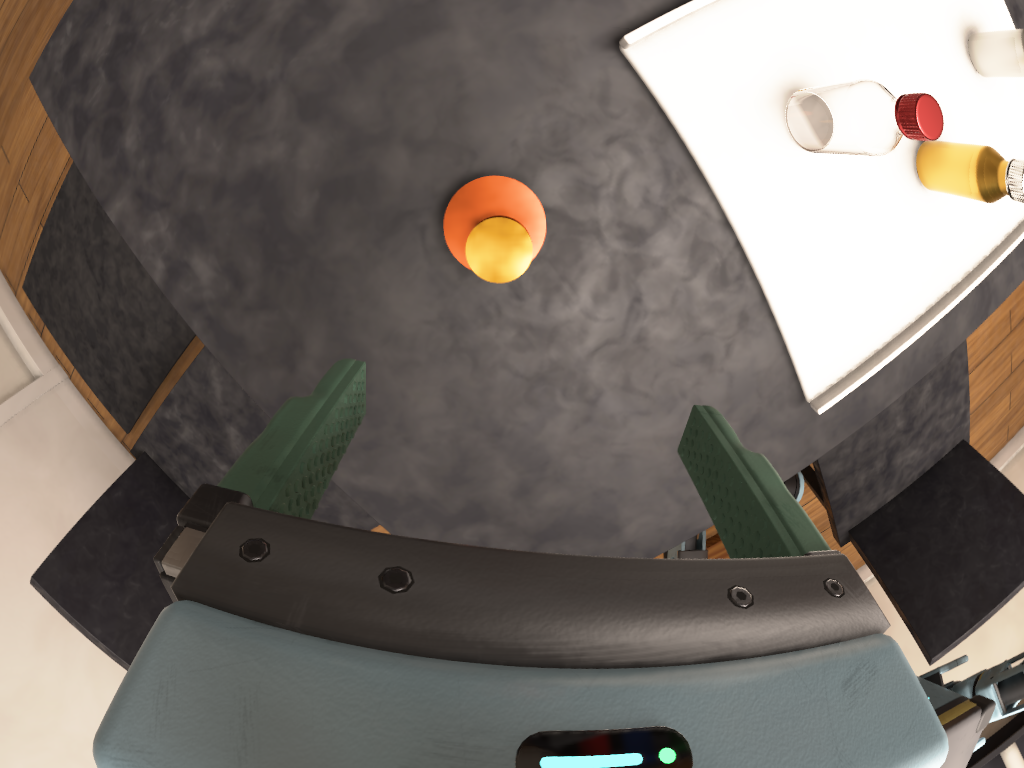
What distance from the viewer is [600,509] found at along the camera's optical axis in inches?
18.47

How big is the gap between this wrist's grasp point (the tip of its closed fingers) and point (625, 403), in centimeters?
27.9

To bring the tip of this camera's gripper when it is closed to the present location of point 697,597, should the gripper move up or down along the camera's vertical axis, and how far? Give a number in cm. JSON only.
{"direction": "down", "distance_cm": 2.3}

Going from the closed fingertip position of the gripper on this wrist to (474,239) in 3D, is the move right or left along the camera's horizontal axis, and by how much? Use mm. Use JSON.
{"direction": "left", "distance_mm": 33}

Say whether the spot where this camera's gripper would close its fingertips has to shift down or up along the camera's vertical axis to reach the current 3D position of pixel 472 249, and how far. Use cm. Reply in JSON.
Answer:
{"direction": "up", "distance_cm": 10.4}

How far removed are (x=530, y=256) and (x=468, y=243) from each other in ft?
0.148

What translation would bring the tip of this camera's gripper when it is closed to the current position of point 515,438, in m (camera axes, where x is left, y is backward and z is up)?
(0.003, -0.278, -0.043)

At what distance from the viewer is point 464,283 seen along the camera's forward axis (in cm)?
36.6

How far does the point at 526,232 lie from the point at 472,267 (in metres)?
0.046

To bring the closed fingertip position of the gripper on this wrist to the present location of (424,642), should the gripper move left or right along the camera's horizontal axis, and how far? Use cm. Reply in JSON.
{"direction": "left", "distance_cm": 1.7}

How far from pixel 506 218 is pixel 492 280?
46mm

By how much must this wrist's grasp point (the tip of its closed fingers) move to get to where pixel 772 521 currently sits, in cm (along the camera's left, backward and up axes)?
(-5.7, 5.6, -2.5)

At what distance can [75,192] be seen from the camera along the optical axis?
3.071 feet

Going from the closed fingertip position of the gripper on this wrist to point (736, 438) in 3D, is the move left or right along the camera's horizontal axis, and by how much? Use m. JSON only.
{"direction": "right", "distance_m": 0.064}

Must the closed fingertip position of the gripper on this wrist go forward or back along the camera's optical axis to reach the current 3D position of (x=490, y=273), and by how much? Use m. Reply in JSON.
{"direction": "forward", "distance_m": 0.174}

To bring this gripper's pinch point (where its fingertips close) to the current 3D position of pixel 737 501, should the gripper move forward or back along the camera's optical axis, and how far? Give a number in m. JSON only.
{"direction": "back", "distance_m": 0.039}

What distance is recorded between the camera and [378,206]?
13.28 inches

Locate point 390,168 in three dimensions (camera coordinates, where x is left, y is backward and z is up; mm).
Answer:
(95, -324, 168)

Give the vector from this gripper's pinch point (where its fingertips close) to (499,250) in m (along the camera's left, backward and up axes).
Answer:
(0.015, -0.167, 0.103)

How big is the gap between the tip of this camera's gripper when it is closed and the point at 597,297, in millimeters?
240
